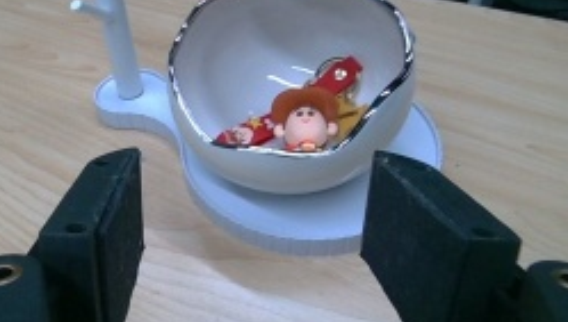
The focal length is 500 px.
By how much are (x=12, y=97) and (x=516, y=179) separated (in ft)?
1.261

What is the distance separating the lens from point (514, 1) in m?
1.793

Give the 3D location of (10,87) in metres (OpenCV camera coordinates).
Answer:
(-0.237, -0.064, 0.402)

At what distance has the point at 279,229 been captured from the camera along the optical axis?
0.926 ft

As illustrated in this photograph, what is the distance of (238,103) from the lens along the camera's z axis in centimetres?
33.1

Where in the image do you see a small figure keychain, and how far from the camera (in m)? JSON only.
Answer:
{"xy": [302, 113], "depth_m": 0.293}

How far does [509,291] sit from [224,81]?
271 millimetres

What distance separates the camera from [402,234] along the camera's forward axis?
0.094m

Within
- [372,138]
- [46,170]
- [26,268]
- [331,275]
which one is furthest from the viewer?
[46,170]

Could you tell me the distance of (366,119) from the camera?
242 millimetres

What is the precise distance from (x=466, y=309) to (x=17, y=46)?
19.11 inches

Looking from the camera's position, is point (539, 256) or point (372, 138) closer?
point (372, 138)

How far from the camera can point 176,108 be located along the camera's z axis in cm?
26.4

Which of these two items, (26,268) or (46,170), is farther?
(46,170)

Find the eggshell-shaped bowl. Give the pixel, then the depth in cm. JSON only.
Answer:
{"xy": [288, 69], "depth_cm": 34.3}

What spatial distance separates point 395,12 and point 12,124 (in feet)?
0.961

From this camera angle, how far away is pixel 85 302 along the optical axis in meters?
0.071

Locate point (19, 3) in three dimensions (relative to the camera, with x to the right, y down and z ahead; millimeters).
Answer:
(-291, -174, 511)

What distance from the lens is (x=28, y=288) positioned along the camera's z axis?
0.199ft
